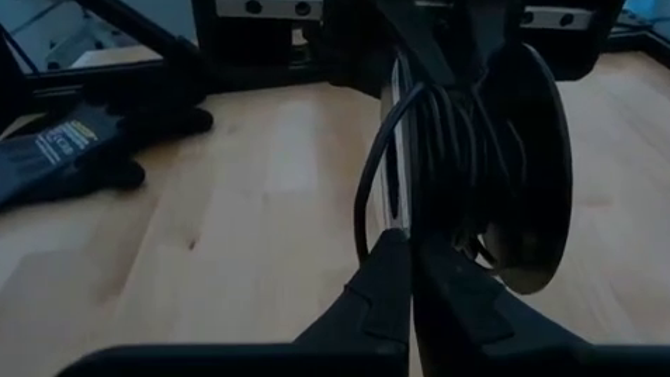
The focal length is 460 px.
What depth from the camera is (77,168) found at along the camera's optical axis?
0.40 m

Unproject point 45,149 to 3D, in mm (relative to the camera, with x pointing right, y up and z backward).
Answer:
(-252, 34, -413)

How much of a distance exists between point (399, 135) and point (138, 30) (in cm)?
43.0

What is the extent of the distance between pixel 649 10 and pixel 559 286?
2995mm

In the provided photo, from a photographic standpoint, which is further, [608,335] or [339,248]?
[339,248]

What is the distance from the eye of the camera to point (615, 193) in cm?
32.5

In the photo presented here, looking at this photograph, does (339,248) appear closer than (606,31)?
No

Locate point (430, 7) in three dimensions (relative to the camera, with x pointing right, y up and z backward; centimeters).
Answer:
(3.9, 7.4, -18.3)

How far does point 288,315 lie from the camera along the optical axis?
0.908 ft

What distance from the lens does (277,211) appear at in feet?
1.16

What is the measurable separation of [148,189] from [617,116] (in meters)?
0.42

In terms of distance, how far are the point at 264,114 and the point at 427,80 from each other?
0.35 m

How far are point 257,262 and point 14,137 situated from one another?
10.86 inches

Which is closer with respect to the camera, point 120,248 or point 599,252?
point 599,252

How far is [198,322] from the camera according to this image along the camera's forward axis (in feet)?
0.92

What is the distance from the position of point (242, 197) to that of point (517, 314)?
0.32 m

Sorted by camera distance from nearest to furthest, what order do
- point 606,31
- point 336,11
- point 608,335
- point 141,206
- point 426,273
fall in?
1. point 426,273
2. point 336,11
3. point 606,31
4. point 608,335
5. point 141,206

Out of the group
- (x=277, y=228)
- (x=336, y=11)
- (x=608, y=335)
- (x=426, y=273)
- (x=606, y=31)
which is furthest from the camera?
(x=277, y=228)

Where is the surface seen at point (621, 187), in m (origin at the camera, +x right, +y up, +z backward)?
(0.216, 0.000, -0.330)

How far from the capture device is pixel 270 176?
0.39m

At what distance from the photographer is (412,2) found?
0.16 metres

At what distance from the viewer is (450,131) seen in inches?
5.07

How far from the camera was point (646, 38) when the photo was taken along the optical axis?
1.612 feet
